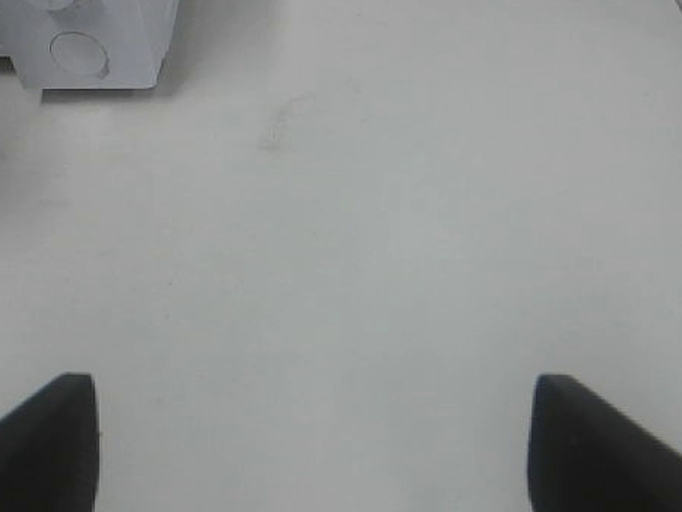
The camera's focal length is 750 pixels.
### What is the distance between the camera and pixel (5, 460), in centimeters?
8.7

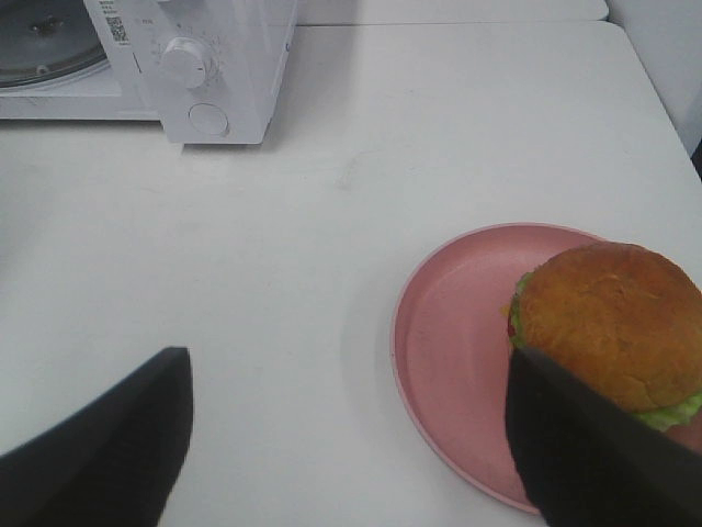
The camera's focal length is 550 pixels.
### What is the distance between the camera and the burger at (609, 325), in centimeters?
28.7

